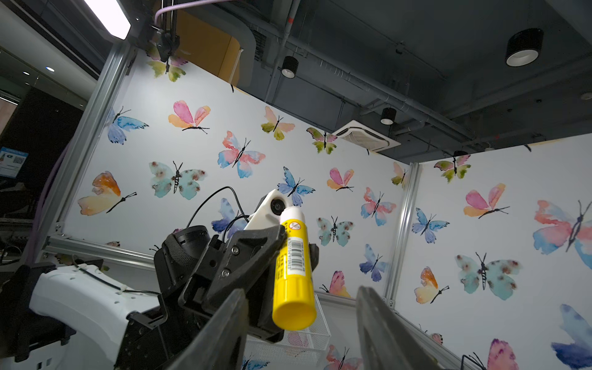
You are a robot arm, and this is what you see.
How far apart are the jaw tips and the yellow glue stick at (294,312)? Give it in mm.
The fingertips are 26mm from the yellow glue stick at (294,312).
